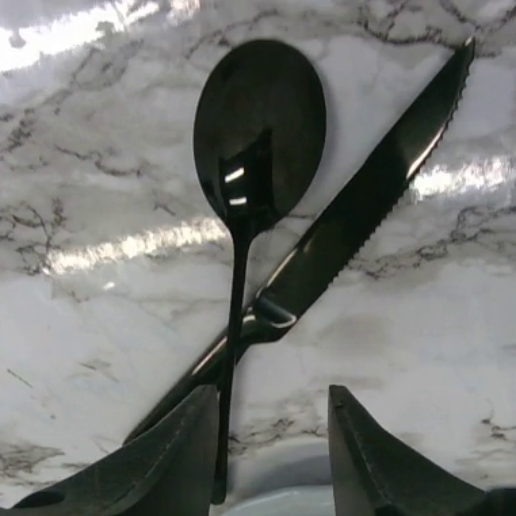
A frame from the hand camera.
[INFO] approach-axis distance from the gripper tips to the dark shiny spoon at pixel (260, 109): 6.9 cm
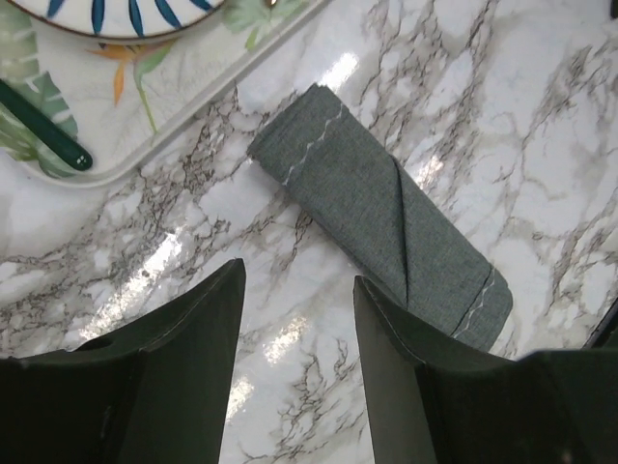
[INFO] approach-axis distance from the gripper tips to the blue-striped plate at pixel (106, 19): 19.4 cm
